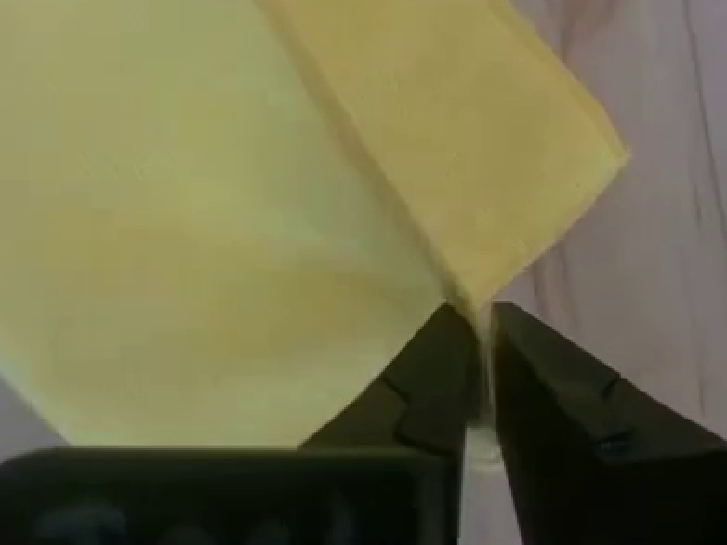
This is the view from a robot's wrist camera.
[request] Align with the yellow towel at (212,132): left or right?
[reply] left
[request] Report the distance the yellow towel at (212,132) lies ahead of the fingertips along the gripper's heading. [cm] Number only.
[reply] 6.4
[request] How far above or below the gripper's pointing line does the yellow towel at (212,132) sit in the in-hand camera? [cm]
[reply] up 2.1
